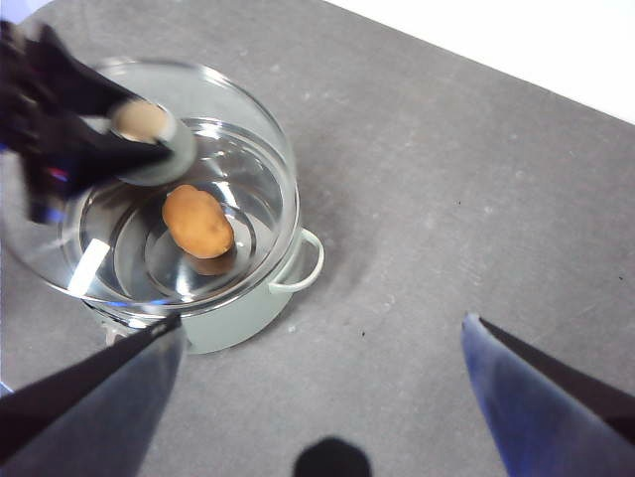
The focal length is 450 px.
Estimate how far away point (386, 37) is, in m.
0.794
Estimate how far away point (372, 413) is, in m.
0.491
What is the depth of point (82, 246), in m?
0.445
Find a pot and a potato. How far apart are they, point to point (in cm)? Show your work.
Pot: at (244, 329), depth ≈ 46.7 cm
Potato: at (197, 220), depth ≈ 48.0 cm
Difference in the image plane ≈ 12.6 cm
Depth difference = 48.0 − 46.7 = 1.3 cm
Total distance = √(difference in the image plane² + depth difference²) = √(12.6² + 1.3²) = 12.7 cm
